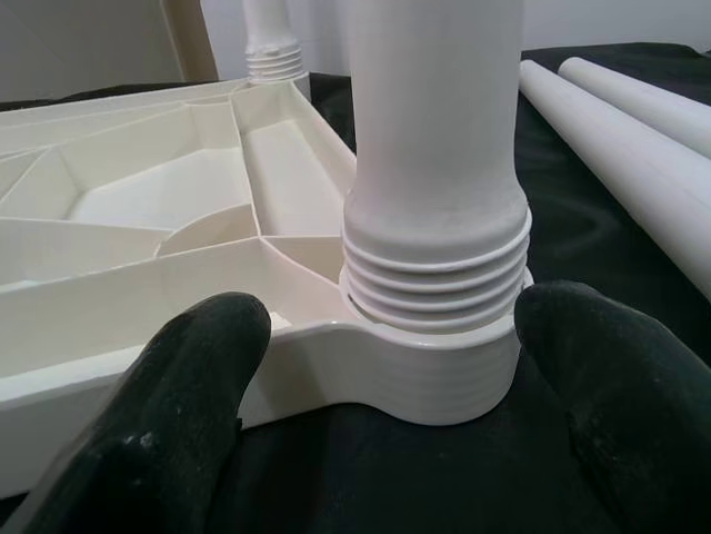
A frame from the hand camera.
> closer to camera: the spot at (361, 414) or the spot at (506, 136)?
the spot at (506, 136)
> Give the depth of the spot at (198, 507) relative to the camera. I need it in metres.
0.063 m
> Does the spot at (492, 32) or the spot at (418, 309) sit farther from the camera?
the spot at (418, 309)
> Distance of the spot at (418, 217) from the lens in metres?
0.094 m
